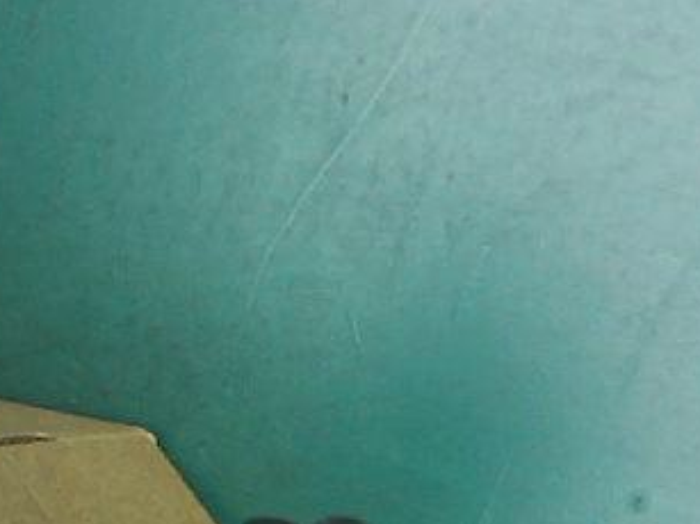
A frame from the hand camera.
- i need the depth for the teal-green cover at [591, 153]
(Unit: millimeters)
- Its depth is about 263 millimetres.
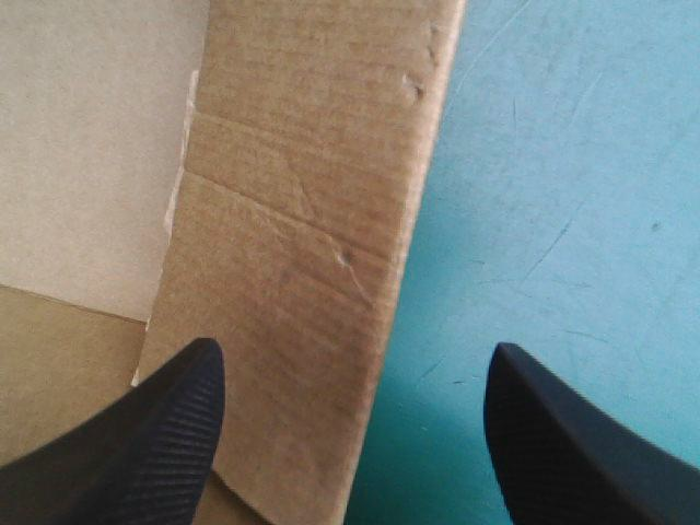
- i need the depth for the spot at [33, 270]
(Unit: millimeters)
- Its depth is about 249 millimetres.
